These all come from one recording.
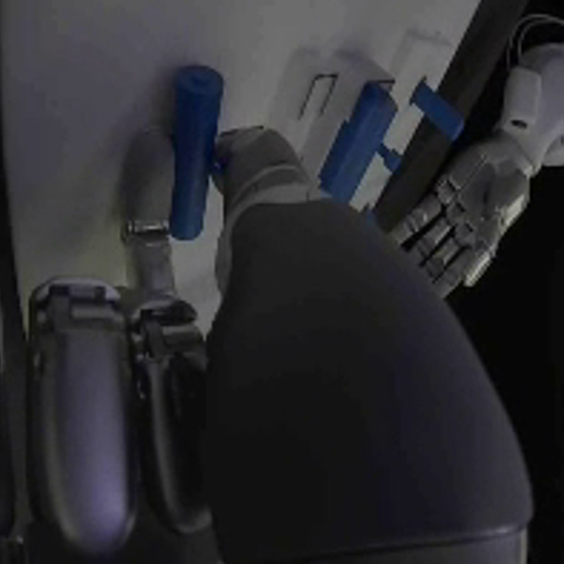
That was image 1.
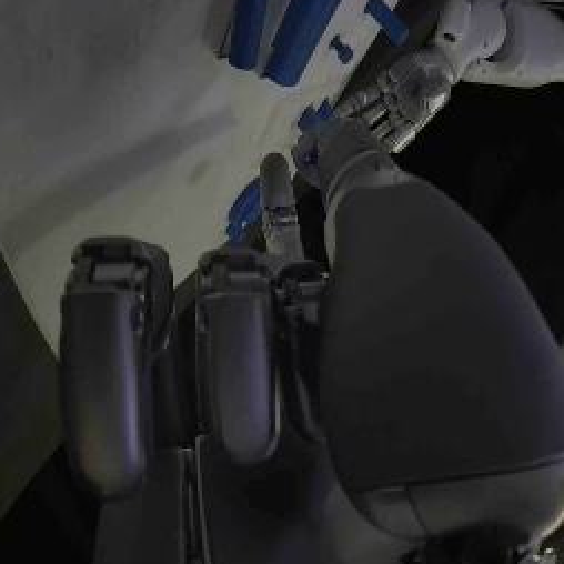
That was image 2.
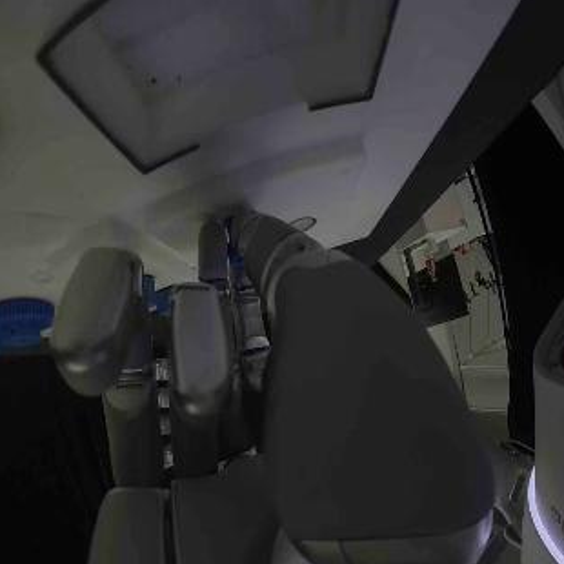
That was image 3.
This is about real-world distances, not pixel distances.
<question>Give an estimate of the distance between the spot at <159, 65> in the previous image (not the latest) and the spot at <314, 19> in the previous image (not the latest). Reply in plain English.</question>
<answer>That's roughly 8.5 cm.</answer>
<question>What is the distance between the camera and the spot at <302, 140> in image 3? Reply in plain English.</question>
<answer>About 9.7 cm.</answer>
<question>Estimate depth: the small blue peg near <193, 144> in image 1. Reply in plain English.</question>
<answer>It's 12.1 cm away.</answer>
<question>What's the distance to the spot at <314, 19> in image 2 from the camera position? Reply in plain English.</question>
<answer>Looks like 13.7 cm.</answer>
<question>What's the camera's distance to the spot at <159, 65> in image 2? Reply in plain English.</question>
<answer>I'd estimate 12.2 cm.</answer>
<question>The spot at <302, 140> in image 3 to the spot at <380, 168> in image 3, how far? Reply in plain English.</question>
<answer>approx 6.5 cm</answer>
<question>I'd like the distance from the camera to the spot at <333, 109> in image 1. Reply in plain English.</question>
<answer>I'd estimate 17.7 cm.</answer>
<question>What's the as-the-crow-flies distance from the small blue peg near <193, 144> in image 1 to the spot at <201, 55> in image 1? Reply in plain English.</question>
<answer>Roughly 2.4 cm in a straight line.</answer>
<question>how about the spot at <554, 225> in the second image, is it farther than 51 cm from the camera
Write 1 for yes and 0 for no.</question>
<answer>1</answer>
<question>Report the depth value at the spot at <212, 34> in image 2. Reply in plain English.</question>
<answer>Approximately 13.2 cm.</answer>
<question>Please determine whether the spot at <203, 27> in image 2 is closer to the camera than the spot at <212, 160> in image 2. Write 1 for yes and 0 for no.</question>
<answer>1</answer>
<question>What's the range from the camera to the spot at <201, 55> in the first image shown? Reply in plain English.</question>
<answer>The camera is 11.4 cm from the spot at <201, 55> in the first image shown.</answer>
